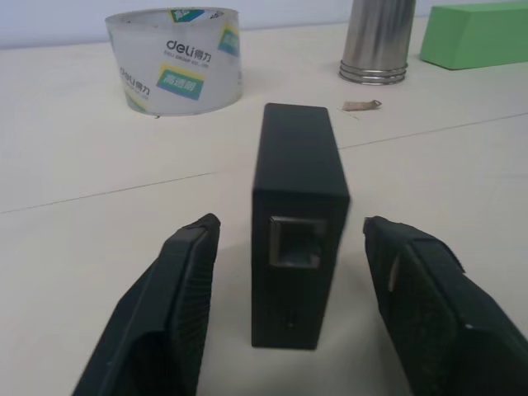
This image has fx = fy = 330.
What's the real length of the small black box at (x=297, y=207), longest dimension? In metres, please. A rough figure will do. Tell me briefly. Measured end to end, the small black box at (x=297, y=207) is approximately 0.07 meters.
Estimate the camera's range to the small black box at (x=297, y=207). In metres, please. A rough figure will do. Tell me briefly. The small black box at (x=297, y=207) lies at roughly 0.07 meters from the camera.
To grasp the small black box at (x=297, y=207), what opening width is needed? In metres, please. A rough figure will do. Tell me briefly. Edge to edge, the small black box at (x=297, y=207) spans 0.02 meters.
